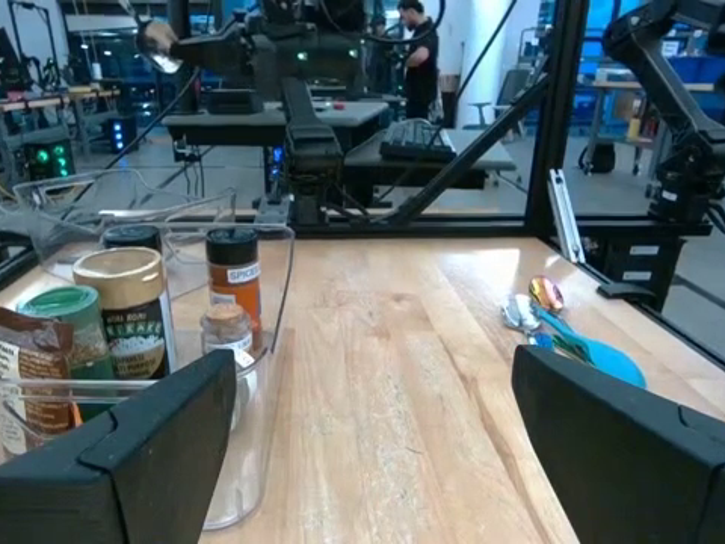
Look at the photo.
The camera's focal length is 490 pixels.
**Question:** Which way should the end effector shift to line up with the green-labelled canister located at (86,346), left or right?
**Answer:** Left.

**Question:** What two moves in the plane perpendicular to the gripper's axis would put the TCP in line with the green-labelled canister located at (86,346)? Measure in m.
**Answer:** 0.152 m left and 0.082 m down.

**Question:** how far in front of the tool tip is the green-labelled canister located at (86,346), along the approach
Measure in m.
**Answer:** 0.160 m.

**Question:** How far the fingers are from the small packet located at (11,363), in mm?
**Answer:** 223 mm.

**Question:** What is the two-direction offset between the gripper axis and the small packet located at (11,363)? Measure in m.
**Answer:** 0.172 m left and 0.072 m down.

